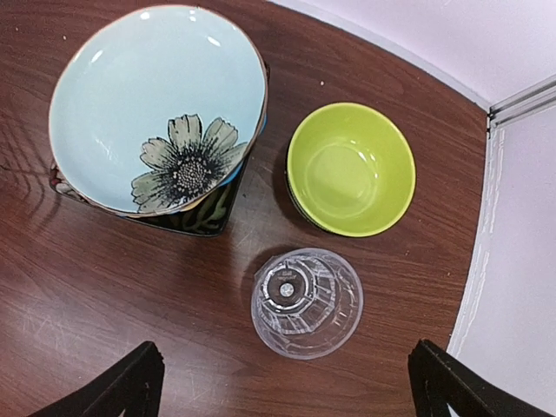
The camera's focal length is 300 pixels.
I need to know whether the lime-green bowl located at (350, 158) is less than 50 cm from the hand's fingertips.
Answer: Yes
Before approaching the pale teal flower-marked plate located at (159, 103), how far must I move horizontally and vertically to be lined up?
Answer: 10.8 cm left, 7.6 cm up
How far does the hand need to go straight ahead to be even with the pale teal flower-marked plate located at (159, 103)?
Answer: 18.2 cm
